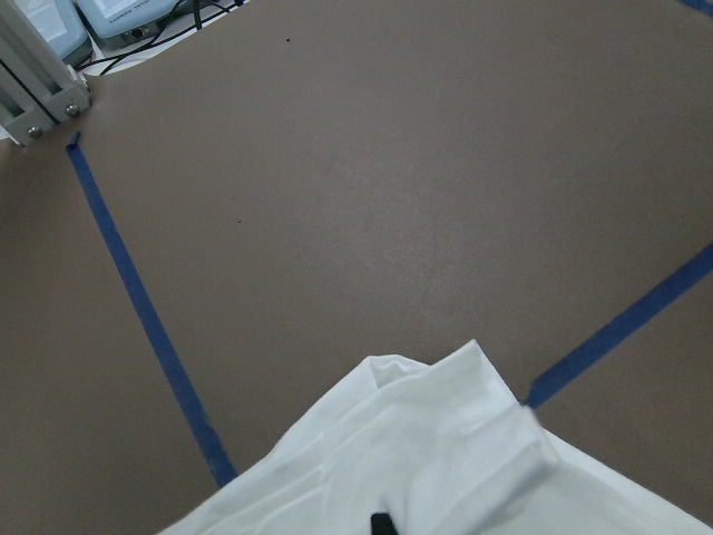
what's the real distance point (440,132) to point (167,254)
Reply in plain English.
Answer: About 18.7 centimetres apart.
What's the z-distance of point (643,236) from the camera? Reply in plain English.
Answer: Close to 25.9 centimetres.
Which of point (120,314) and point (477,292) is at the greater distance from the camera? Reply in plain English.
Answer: Point (120,314) lies farther out.
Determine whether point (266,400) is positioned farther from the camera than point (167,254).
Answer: no
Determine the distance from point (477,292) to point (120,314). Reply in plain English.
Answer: Roughly 20.5 centimetres in a straight line.
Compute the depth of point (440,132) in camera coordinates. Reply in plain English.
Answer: 32.5 centimetres or so.
